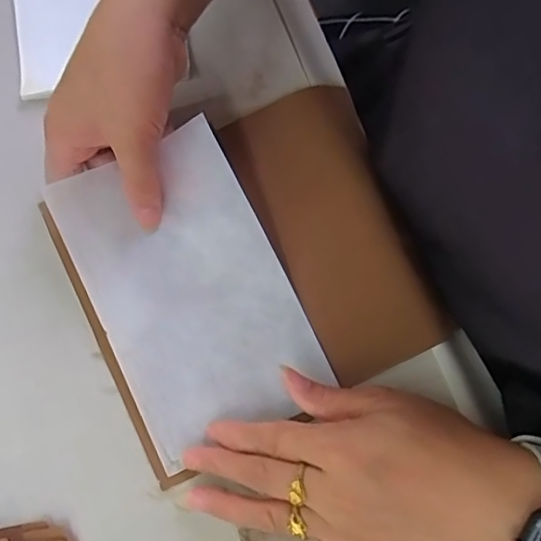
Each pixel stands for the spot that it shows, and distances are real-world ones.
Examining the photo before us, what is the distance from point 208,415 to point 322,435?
0.076m

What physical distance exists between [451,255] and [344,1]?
14.69 inches

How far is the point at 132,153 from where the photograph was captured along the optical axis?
0.936ft

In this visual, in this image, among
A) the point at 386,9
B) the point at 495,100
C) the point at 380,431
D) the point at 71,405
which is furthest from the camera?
the point at 386,9

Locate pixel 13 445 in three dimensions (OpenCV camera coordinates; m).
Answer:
(-0.149, 0.101, 0.316)

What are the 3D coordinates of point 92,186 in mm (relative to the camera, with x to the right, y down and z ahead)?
(-102, -49, 313)

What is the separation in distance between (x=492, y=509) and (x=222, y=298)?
0.582 ft

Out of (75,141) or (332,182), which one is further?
(332,182)

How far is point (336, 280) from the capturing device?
0.333 meters

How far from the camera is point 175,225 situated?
0.320 metres

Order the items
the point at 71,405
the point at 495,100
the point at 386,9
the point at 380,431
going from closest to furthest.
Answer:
the point at 495,100, the point at 380,431, the point at 71,405, the point at 386,9

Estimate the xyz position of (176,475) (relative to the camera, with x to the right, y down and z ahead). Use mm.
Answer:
(-54, 117, 312)

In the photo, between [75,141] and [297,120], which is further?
[297,120]

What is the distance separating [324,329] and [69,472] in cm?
16.9

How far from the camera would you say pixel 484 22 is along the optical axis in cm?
23.7

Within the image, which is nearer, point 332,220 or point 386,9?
point 332,220

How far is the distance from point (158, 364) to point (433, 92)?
213mm

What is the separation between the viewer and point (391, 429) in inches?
10.48

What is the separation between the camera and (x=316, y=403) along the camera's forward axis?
28.7 cm

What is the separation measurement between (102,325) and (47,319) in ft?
0.131

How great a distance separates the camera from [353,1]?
1.841 ft

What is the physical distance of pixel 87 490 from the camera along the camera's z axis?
1.021ft

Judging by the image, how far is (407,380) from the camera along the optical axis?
0.313 m
